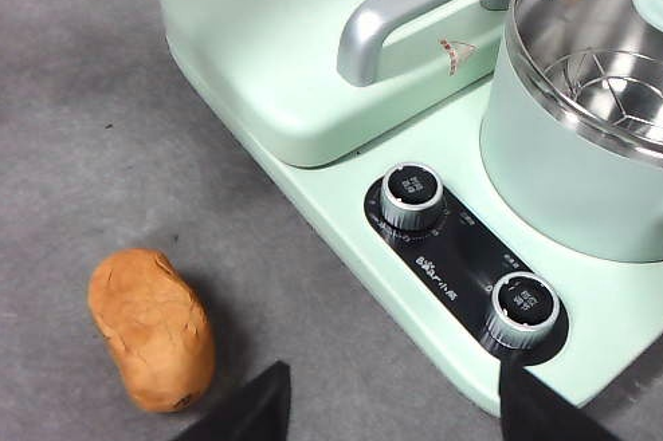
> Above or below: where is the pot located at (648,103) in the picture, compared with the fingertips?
above
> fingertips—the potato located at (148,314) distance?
about 8.8 inches
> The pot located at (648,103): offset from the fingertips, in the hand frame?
right by 5.9 inches, up by 0.6 inches and forward by 10.2 inches
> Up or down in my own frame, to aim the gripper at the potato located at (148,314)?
down
